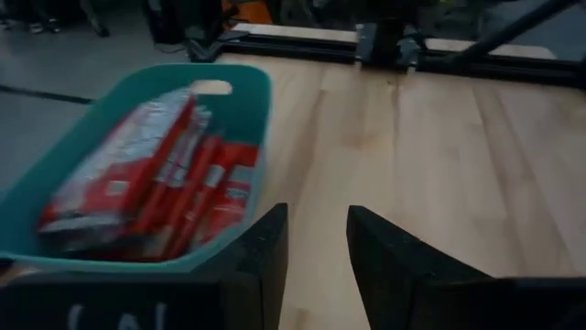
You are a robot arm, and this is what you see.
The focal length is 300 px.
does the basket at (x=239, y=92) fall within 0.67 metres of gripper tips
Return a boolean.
True
